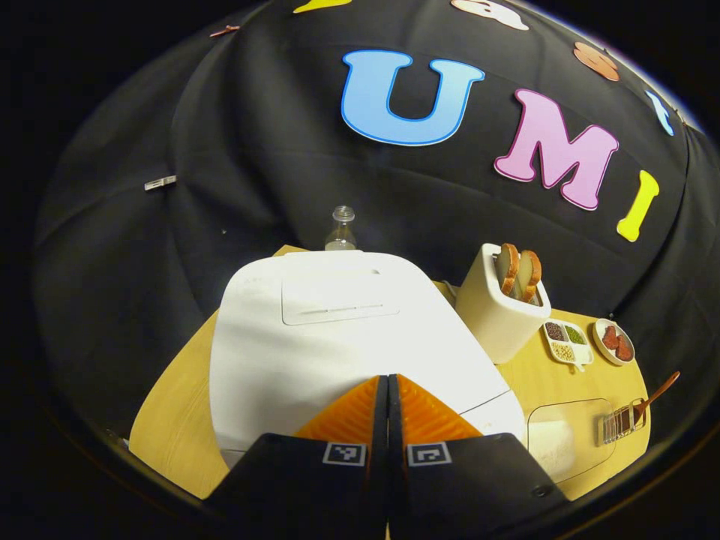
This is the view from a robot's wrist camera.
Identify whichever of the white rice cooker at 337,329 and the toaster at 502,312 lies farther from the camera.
the toaster
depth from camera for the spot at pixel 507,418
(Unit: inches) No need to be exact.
5 inches
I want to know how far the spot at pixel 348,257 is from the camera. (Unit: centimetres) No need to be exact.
31 centimetres
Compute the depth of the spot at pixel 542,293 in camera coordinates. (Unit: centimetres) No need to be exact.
31 centimetres
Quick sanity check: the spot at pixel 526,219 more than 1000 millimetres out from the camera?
no
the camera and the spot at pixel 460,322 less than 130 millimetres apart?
no
